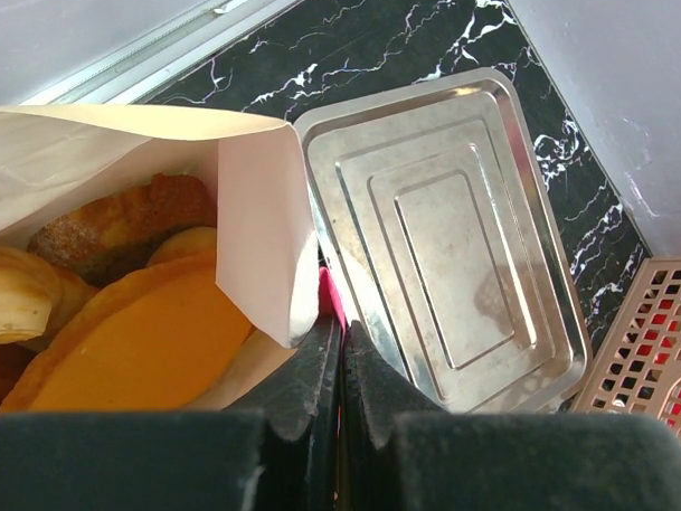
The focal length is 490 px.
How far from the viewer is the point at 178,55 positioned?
1.206 feet

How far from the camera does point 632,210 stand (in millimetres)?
572

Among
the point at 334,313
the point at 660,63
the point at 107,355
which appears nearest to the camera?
the point at 334,313

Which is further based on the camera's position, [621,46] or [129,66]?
[621,46]

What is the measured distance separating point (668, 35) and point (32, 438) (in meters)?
0.57

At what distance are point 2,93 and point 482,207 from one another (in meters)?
0.40

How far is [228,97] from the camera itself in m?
0.38

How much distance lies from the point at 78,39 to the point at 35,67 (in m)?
0.03

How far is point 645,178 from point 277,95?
1.433 ft

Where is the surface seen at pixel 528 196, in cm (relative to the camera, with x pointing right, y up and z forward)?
(19.6, 6.2, 50.1)

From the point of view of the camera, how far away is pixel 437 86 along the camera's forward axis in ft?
1.48

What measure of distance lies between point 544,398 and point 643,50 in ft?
1.19

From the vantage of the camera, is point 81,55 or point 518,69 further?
point 518,69

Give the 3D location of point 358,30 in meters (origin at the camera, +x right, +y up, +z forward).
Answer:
(0.016, 0.199, 0.429)

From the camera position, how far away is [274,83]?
394 millimetres

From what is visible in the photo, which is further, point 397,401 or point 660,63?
point 660,63

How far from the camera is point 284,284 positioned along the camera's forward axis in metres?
0.13

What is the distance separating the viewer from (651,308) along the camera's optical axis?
540 millimetres

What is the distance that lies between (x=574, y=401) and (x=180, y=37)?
51.6 cm

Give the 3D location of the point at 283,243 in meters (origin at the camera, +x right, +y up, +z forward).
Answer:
(-0.016, 0.003, 0.135)

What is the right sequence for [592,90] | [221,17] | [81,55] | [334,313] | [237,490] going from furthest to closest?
[592,90] > [221,17] > [81,55] > [334,313] > [237,490]

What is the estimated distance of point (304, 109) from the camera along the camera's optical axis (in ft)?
1.32

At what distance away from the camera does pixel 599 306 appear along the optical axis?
1.772 feet
